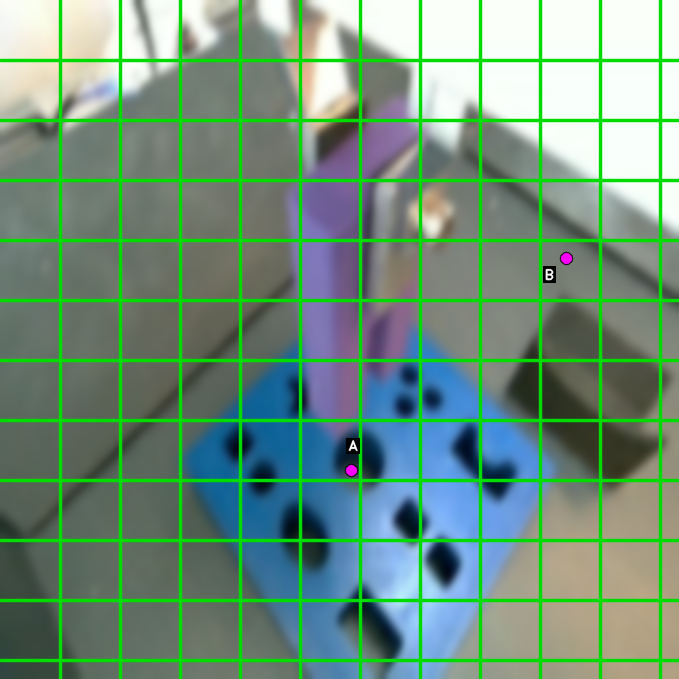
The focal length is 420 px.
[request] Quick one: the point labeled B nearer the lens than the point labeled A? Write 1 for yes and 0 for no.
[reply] 0
